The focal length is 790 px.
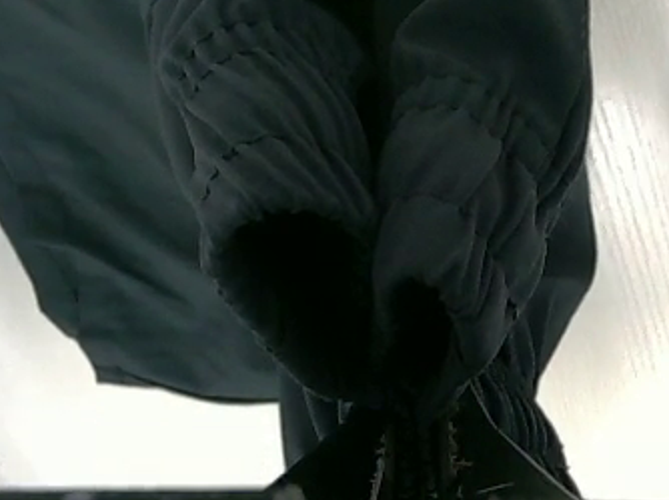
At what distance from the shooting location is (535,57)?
5.32 inches

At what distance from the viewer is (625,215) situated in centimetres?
33.8

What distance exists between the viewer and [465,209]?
4.73 inches

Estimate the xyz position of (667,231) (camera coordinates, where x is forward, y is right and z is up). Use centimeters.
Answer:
(33.5, 15.4, 0.9)

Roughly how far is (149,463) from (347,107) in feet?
1.73

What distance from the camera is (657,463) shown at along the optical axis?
1.364 ft

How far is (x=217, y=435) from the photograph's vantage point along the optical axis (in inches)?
21.55

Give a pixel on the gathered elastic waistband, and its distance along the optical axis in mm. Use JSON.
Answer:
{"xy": [377, 167], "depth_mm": 132}

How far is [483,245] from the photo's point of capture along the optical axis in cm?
12.2

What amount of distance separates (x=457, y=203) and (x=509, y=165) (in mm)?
16

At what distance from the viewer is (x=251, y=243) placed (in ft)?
0.47

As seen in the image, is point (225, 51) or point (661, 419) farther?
point (661, 419)

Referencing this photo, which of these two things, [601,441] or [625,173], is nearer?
[625,173]

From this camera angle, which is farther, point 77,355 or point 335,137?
point 77,355

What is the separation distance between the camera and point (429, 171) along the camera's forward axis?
12.3cm

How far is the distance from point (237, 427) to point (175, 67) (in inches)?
16.63

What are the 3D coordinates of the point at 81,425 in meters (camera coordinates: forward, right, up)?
(0.602, -0.193, -0.135)
